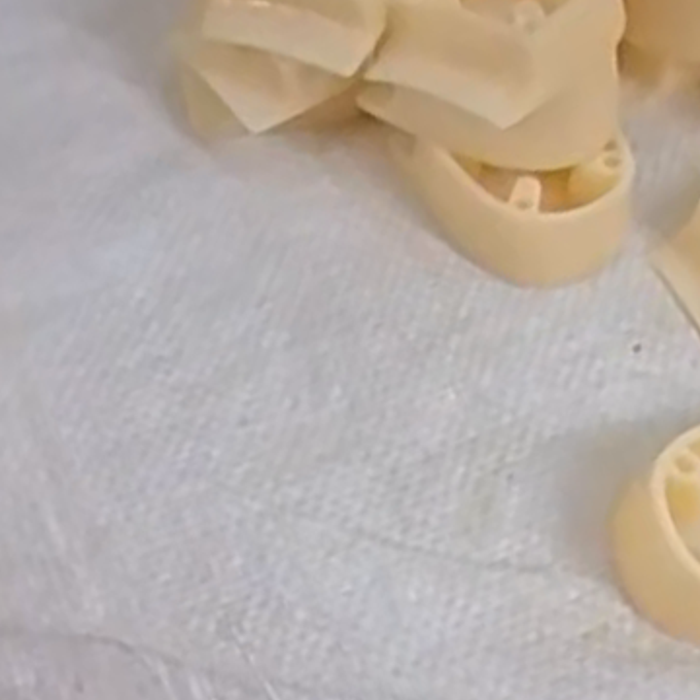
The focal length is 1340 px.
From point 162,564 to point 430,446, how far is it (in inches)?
2.79

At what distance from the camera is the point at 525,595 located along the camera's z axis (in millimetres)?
306

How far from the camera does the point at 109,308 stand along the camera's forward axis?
33.8 centimetres

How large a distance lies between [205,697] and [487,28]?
0.169m

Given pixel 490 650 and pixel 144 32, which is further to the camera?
pixel 144 32

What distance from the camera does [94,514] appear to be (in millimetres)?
306

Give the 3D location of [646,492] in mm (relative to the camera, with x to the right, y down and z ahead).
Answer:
(66, 32, 303)

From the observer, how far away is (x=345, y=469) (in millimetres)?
320

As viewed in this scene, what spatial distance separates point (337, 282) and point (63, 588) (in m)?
0.107

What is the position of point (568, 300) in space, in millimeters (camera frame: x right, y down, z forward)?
(56, -13, 350)

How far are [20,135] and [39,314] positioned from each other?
0.059m

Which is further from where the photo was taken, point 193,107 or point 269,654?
point 193,107

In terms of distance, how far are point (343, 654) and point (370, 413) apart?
62 millimetres

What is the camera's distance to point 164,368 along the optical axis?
1.084ft

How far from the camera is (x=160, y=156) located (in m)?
0.365

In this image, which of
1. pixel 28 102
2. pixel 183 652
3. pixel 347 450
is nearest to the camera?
pixel 183 652

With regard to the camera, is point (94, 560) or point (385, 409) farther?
point (385, 409)

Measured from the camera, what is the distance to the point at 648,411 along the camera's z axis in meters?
0.334

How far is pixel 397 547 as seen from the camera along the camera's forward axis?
1.015ft

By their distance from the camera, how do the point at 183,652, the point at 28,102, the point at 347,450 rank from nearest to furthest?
1. the point at 183,652
2. the point at 347,450
3. the point at 28,102

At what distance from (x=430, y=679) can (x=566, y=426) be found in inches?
2.92

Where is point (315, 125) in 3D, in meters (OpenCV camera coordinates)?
(-0.010, -0.062, 0.371)

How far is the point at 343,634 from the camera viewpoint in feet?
0.970
